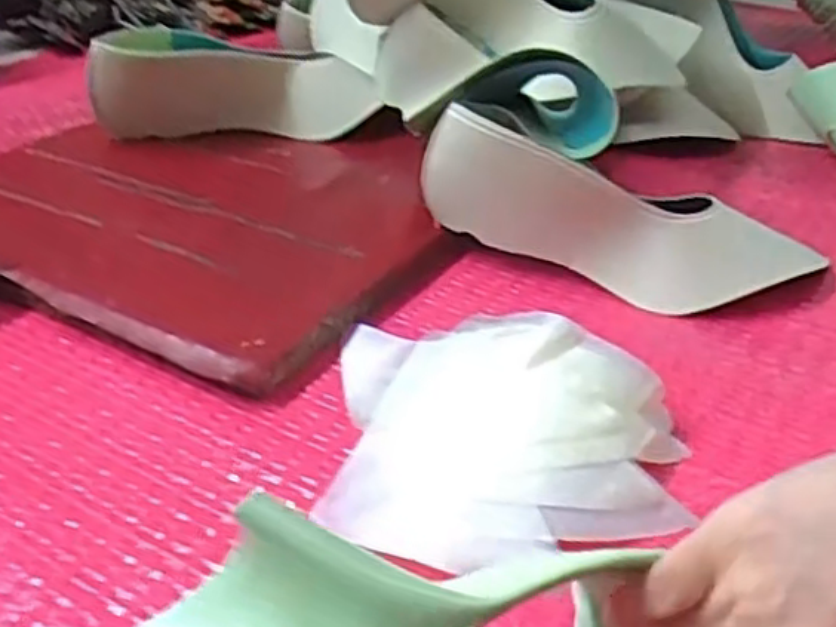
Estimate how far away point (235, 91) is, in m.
0.63
